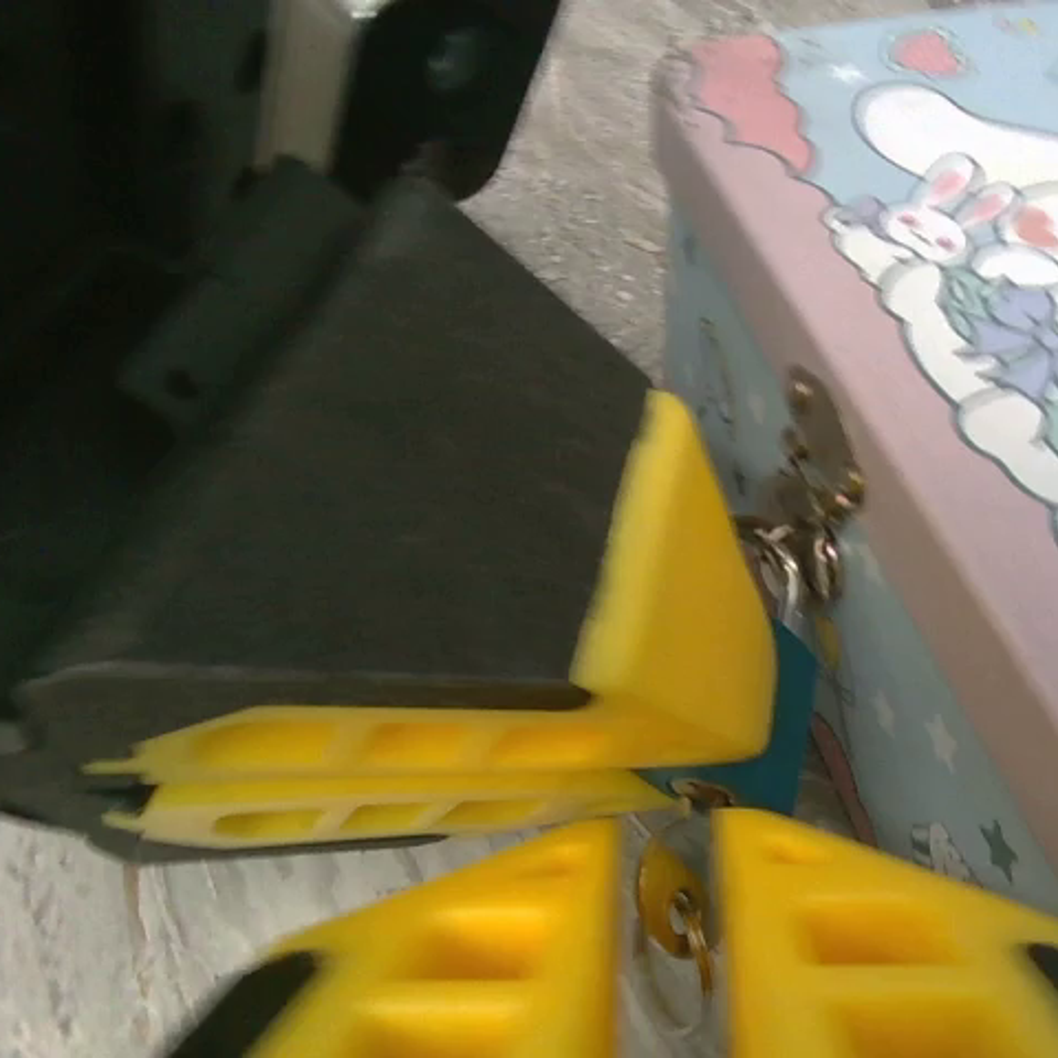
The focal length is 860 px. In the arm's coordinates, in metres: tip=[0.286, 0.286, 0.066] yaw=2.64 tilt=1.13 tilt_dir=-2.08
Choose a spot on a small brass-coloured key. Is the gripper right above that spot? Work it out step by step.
Small brass-coloured key: pixel (662, 898)
Going straight down, the gripper lands at: (669, 855)
Error right in the image ≈ -0.001 m
Error up in the image ≈ 0.008 m (measured parallel to the ground, though from here the point appears below the landing spot)
Image right, in the arm's axes = (cos(yaw), sin(yaw)) = (cos(2.64), sin(2.64)) = (-0.877, 0.481)
Image up, in the arm's axes = (-sin(yaw), cos(yaw)) = (-0.481, -0.877)
Move = error right × image right + error up × image up = -0.001 × (-0.877, 0.481) + 0.008 × (-0.481, -0.877) = (-0.003, -0.007) m
Goal = tip + move = (0.286, 0.286) + (-0.003, -0.007) = (0.283, 0.279) m
Distance to move = √((-0.003)² + (-0.007)²) = 0.008 m
Lined up (within 0.02 m)? 0.008 < 0.02, so yes
